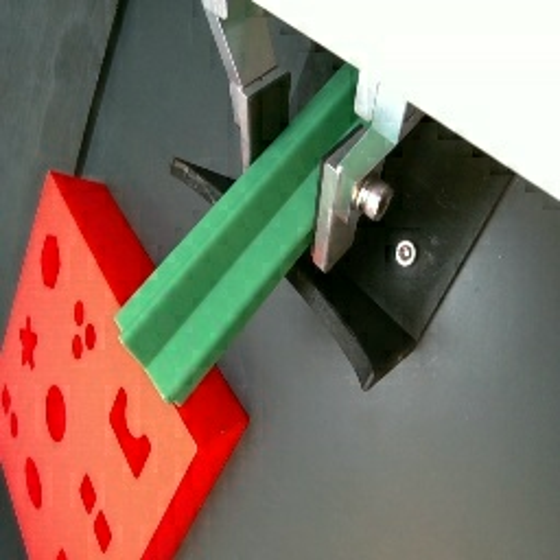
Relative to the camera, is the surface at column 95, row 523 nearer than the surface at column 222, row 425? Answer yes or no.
No.
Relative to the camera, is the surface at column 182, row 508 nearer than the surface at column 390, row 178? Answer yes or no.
No.
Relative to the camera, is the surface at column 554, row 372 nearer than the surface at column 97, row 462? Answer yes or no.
Yes.
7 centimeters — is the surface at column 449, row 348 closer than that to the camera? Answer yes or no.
No.
